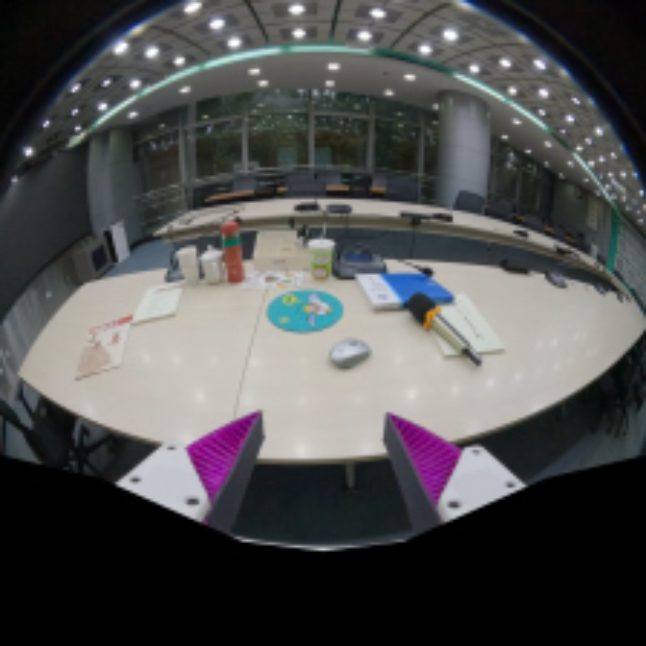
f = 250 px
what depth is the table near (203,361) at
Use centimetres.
about 55.1 centimetres
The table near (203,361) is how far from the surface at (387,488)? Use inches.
about 44.5 inches
